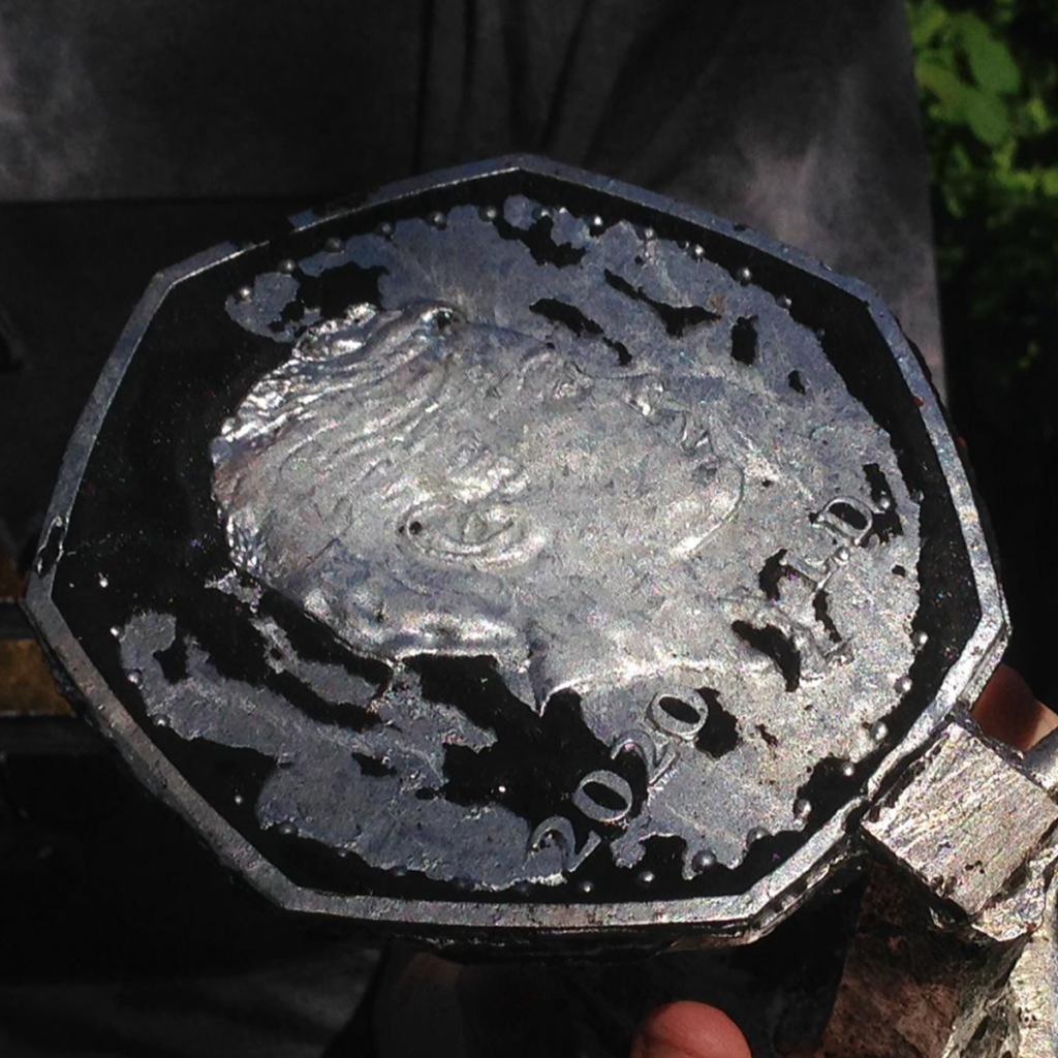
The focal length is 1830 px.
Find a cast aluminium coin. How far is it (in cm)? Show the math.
Pixel: (519, 559)
Endpoints: (52, 522), (1000, 603)
Size in pixels = √((1000 − 52)² + (603 − 522)²) = 951 px
Physical size ≈ 14.8 cm
Distance = focal length × physical size / size in pixels = 1830 × 14.8 / 951 = 28.5 cm
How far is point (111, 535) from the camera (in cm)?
28.5
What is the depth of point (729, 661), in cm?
27.6
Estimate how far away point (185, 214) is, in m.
0.408
